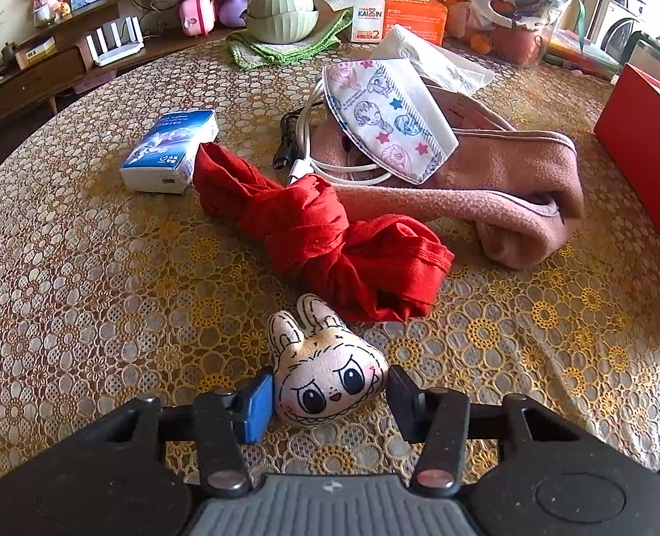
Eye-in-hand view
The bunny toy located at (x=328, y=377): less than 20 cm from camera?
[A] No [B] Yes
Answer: [B]
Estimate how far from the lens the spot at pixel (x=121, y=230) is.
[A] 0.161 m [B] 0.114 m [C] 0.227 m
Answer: [C]
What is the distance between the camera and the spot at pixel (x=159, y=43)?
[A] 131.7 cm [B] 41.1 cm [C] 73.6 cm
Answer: [A]
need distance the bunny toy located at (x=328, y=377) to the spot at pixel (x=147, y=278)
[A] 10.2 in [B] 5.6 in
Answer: [B]
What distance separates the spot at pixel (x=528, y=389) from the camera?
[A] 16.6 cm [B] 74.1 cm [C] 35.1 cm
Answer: [A]
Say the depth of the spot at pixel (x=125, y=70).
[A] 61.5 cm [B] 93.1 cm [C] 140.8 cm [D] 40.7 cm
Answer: [C]
